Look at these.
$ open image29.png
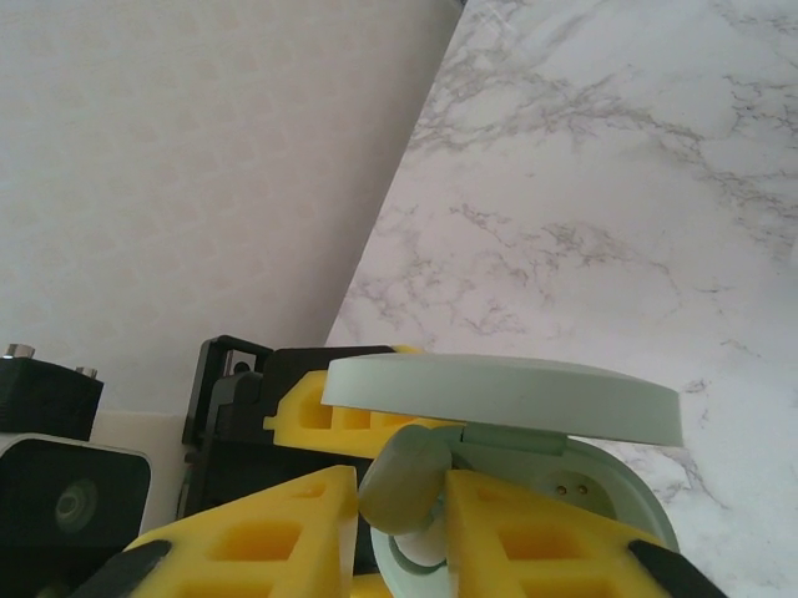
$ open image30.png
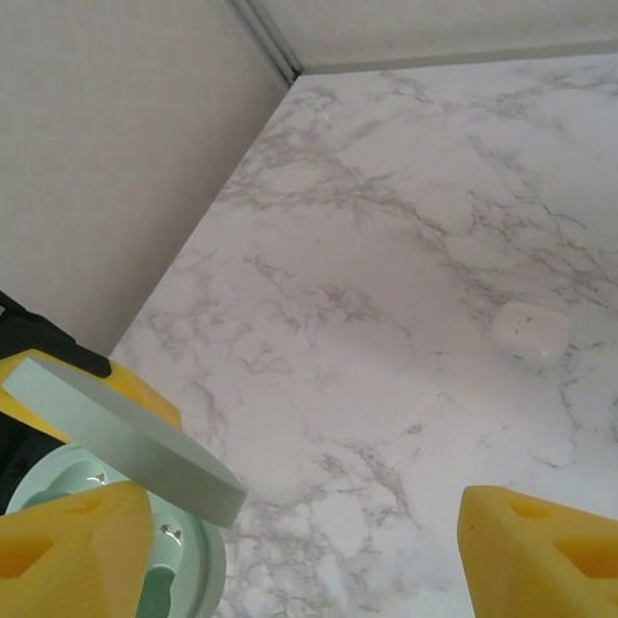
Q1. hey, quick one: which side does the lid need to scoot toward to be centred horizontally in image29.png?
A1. left

